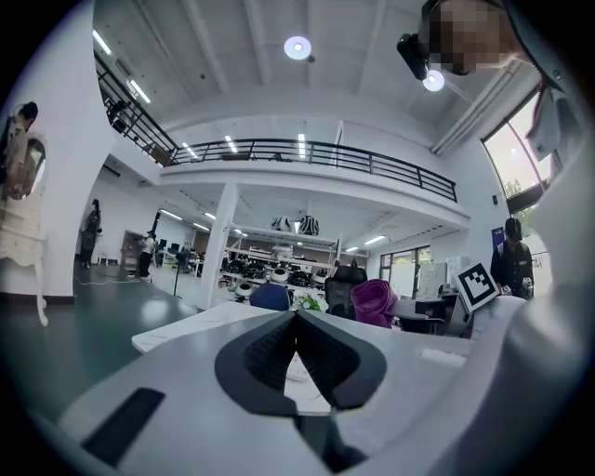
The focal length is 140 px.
The distance from the camera to the spot at pixel (326, 329) is 0.08 meters.
From the lens, the spot at pixel (347, 219) is about 3.86 meters away.
The distance from the spot at pixel (320, 126) to the spot at pixel (326, 329) is 4.41 meters.
Of the spot at pixel (288, 233) and the spot at pixel (189, 154), the camera is farther from the spot at pixel (189, 154).
